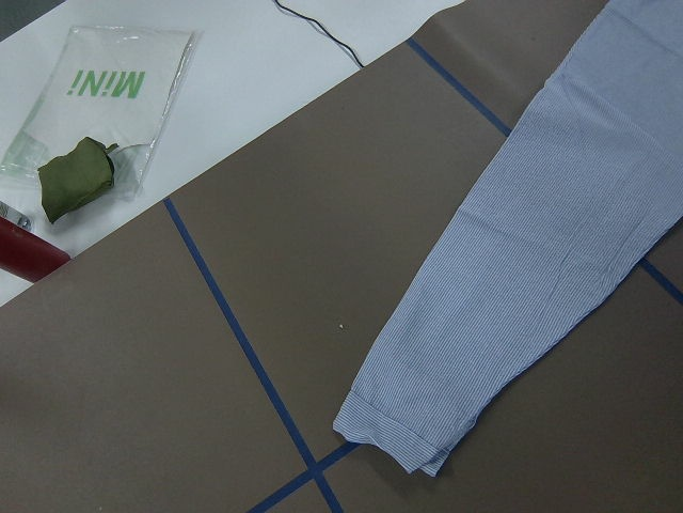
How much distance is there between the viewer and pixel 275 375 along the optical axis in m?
0.548

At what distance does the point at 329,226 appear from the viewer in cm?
60.5

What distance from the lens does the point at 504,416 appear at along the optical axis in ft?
1.602

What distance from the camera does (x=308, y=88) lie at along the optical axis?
0.830m

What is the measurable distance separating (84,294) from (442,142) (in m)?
0.493

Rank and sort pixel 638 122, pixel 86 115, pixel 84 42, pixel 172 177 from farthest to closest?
pixel 84 42 > pixel 86 115 > pixel 172 177 > pixel 638 122

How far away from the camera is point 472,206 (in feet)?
1.890

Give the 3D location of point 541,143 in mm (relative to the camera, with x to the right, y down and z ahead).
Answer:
(237, -137, 589)

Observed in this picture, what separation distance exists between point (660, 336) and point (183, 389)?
0.504 m

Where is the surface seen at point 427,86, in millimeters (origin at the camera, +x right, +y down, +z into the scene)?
(113, -229, 655)

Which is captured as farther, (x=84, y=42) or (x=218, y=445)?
(x=84, y=42)

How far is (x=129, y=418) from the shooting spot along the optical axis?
56.2 centimetres

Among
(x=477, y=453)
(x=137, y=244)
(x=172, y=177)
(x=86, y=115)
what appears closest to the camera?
(x=477, y=453)

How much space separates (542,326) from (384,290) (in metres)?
0.169

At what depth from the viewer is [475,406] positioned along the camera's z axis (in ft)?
1.602

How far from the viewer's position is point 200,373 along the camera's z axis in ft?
1.854

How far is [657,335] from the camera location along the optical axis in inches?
19.21

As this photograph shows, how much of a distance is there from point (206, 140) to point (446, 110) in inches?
16.17

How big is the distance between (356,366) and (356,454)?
89 mm

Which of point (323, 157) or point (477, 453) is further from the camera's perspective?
point (323, 157)

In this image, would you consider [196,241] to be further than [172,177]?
No

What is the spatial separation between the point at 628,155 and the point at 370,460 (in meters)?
0.440

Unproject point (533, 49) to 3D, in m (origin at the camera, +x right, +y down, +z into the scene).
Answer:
(0.248, -0.272, 0.644)
